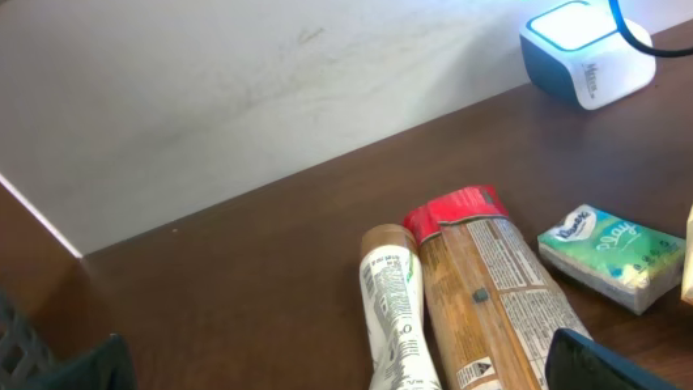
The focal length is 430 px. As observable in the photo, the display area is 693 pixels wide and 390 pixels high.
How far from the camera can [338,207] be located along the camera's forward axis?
0.508 meters

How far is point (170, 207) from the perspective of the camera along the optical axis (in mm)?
676

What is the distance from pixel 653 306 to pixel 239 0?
52.2 cm

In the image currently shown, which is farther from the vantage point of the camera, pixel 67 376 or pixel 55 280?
pixel 55 280

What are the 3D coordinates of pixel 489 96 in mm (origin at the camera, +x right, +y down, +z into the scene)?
(198, -136, 592)

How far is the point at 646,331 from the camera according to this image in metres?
0.240

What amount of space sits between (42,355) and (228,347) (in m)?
0.161

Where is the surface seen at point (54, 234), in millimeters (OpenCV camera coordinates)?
(-487, 67, 697)

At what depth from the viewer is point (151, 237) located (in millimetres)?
670

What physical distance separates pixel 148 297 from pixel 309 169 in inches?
10.99

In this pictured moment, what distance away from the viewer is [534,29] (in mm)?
498

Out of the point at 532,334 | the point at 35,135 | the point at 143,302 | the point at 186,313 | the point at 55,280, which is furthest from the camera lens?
the point at 55,280

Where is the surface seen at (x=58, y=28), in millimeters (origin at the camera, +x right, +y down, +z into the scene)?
(-370, -214, 543)

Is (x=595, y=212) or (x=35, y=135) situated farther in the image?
(x=35, y=135)

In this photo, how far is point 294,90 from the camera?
587mm

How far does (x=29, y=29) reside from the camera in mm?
544

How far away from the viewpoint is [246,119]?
0.606 meters

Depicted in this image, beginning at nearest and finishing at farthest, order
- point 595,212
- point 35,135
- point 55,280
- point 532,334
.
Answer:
point 532,334 < point 595,212 < point 35,135 < point 55,280

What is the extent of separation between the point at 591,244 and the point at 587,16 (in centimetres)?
32.7

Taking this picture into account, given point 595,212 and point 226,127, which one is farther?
point 226,127

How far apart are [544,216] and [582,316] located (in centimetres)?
10.7

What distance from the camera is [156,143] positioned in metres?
0.622

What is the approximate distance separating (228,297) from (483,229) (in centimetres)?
27.1
